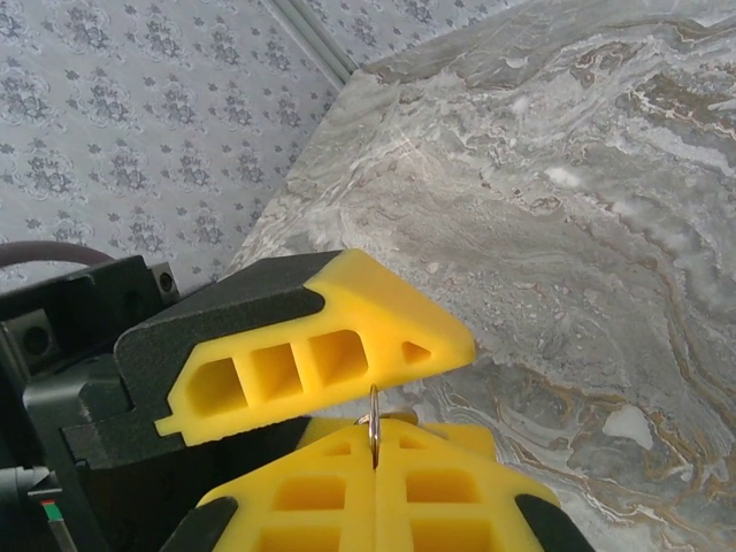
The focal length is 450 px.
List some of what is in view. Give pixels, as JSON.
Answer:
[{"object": "thin silvery key ring", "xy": [374, 412]}]

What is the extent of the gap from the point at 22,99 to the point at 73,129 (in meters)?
0.054

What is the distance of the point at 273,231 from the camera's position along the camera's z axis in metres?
0.586

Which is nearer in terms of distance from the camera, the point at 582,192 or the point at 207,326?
the point at 207,326

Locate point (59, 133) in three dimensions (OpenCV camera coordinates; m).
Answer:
(-0.375, -0.172, 0.537)

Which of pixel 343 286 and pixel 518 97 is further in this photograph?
pixel 518 97

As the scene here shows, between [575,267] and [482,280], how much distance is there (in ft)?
0.209

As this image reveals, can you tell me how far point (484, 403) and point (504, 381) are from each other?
17mm

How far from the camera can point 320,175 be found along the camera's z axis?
1.916ft

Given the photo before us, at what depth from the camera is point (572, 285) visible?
269mm

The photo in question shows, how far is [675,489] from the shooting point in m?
0.187

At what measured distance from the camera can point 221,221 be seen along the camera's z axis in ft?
2.214

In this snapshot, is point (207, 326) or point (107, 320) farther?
point (107, 320)

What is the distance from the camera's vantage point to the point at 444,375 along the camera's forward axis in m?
0.293

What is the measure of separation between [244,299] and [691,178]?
278mm

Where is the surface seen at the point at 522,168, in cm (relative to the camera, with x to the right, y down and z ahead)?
(12.0, -8.5, 35.0)

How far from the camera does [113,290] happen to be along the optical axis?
11.1 centimetres

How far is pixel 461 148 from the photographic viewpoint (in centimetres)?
41.6
